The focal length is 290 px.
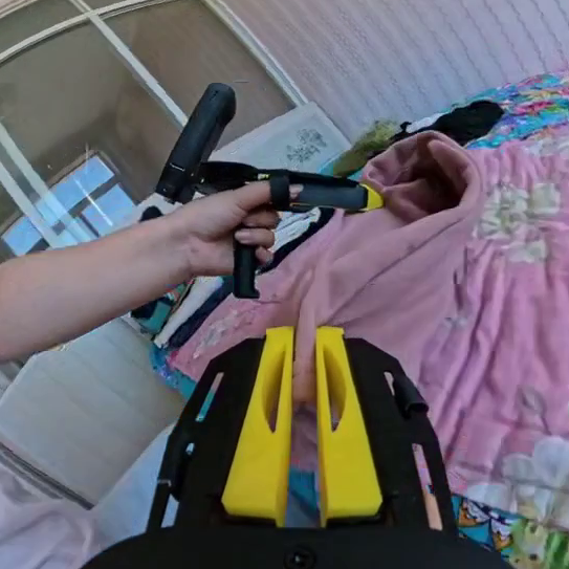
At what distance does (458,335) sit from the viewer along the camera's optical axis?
0.30 meters

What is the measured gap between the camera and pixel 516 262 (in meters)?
0.33

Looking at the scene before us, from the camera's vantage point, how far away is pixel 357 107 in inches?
79.43

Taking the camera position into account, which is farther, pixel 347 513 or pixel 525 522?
pixel 525 522

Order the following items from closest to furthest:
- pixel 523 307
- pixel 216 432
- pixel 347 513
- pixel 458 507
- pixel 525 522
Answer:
1. pixel 347 513
2. pixel 216 432
3. pixel 525 522
4. pixel 458 507
5. pixel 523 307

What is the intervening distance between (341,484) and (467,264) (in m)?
0.43

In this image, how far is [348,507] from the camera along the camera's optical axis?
0.05 m

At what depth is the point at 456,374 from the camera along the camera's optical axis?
0.880 ft

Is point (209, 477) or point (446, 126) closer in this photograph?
point (209, 477)

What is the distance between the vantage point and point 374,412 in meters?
0.07

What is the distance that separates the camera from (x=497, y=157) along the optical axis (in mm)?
596

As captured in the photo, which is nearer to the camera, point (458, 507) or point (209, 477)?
point (209, 477)

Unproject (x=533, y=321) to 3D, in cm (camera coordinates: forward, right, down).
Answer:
(24.7, 27.1, 3.0)

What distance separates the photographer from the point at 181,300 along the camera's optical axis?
1.06 meters

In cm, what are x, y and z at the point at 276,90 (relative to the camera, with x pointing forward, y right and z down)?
(219.1, -8.8, -161.6)

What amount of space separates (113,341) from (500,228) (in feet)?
5.65

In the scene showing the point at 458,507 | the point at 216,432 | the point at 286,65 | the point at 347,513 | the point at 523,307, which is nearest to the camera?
the point at 347,513

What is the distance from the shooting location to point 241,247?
0.27 meters

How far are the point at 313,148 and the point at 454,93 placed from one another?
105.8cm

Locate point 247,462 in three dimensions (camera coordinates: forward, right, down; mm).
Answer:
(62, -10, 43)

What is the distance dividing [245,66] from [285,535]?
276.3 centimetres

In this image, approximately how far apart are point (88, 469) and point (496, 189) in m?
2.17
